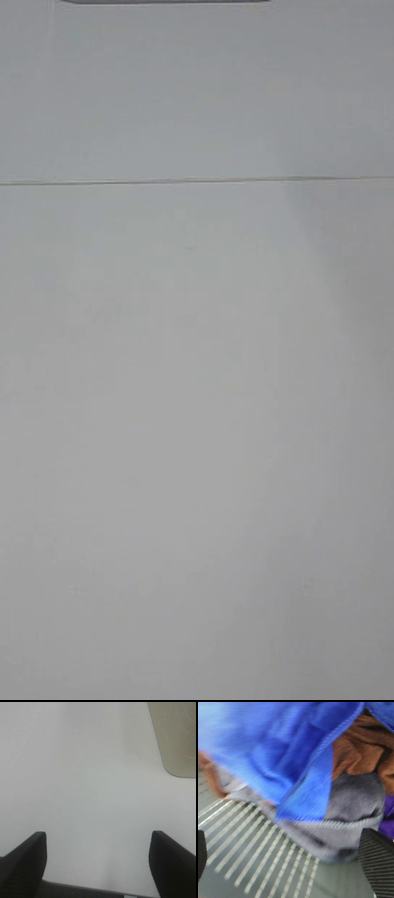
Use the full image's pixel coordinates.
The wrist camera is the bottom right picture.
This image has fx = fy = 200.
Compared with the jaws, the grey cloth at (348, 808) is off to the right.
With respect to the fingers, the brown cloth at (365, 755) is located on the right.
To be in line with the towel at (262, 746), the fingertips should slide 1.7 centimeters left.
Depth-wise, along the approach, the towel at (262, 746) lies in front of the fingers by 9.5 centimeters.
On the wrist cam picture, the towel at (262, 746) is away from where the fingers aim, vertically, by 4.3 centimeters up.
